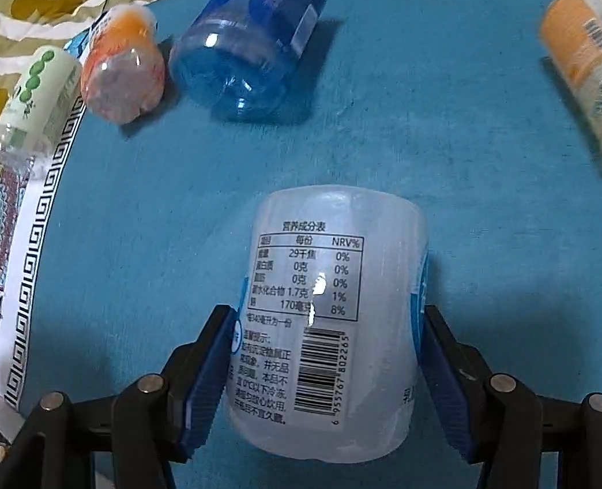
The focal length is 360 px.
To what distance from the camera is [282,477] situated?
0.445 ft

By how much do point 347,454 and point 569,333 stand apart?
10.9 cm

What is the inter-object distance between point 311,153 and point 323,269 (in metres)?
0.096

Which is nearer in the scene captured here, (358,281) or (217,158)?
(358,281)

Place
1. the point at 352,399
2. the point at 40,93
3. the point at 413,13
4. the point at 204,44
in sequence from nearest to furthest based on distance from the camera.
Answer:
1. the point at 352,399
2. the point at 204,44
3. the point at 413,13
4. the point at 40,93

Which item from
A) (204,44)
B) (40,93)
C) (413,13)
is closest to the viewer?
(204,44)

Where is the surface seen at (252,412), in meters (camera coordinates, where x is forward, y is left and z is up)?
(0.090, 0.014, -0.047)

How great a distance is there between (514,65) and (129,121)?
243 millimetres

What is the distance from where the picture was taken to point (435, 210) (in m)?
0.148

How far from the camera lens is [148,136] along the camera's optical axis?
8.33 inches

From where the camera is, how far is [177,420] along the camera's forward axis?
6.7 centimetres

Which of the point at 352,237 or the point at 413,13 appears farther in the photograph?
the point at 413,13

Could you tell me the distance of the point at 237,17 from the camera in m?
0.135

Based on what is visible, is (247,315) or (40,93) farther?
(40,93)

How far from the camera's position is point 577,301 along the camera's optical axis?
0.118 meters

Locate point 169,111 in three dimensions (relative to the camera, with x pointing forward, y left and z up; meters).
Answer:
(0.212, 0.088, 0.087)

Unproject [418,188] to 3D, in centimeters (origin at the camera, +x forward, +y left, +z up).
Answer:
(15.3, -5.3, 2.5)

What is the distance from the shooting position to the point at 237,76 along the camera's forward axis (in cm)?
15.4

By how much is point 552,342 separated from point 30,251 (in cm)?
34.7

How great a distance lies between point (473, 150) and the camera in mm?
149

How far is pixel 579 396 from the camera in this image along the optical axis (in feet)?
0.353

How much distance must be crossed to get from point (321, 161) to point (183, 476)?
178 millimetres

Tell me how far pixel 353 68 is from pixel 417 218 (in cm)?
12.1
